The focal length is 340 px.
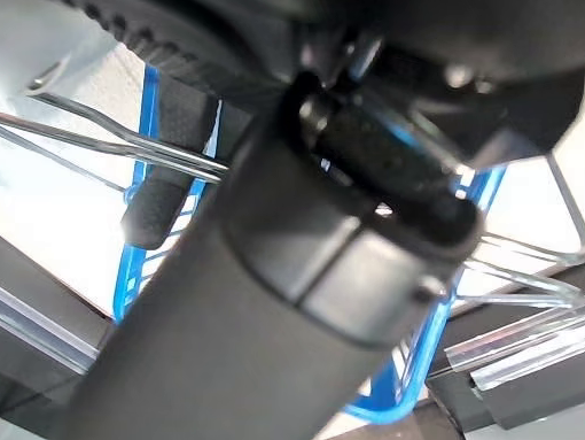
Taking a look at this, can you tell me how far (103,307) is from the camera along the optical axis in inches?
29.04

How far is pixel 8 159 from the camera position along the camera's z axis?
55.8 cm

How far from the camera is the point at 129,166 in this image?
572 millimetres

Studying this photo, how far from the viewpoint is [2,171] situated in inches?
22.45

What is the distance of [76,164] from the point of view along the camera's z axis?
567mm

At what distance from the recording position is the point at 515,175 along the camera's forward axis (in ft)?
2.004

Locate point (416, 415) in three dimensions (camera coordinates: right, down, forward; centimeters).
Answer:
(38.6, 60.7, 102.4)

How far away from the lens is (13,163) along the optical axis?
56.4 centimetres

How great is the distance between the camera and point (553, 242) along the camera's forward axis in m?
0.699

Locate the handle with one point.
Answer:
[161, 178]

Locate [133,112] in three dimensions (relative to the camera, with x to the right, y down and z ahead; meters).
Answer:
(-0.234, -0.158, 0.538)
